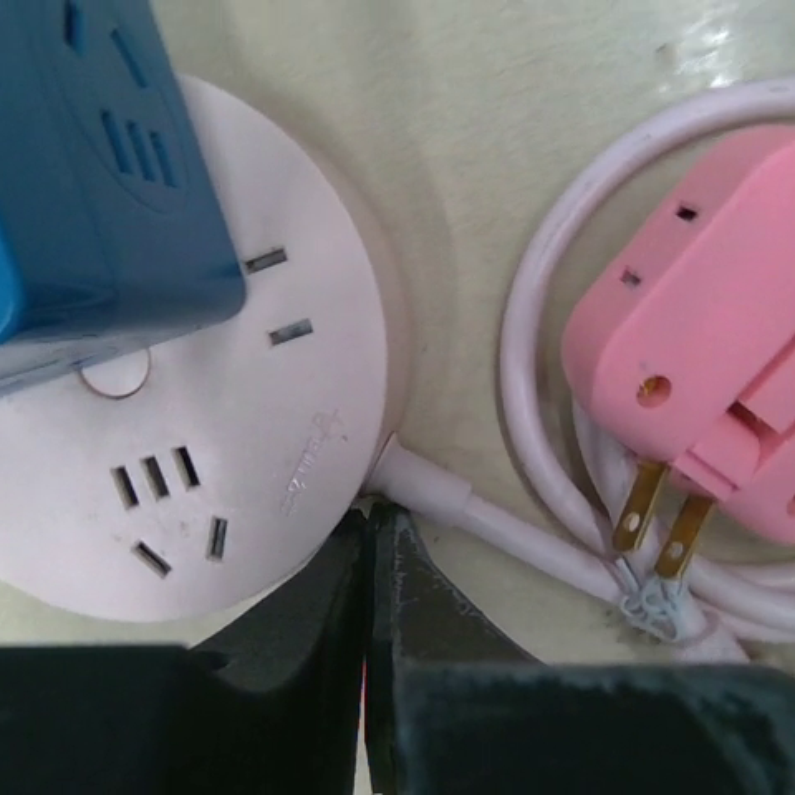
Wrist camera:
Prompt: In a 180-degree rotated copy of this photo, is the gripper to the right of the pink plug located at (790, 335)?
Response: Yes.

Prompt: Within the frame, could more equal-width items be lined up side by side to the left of the pink plug located at (790, 335) than to its right?
Response: Yes.

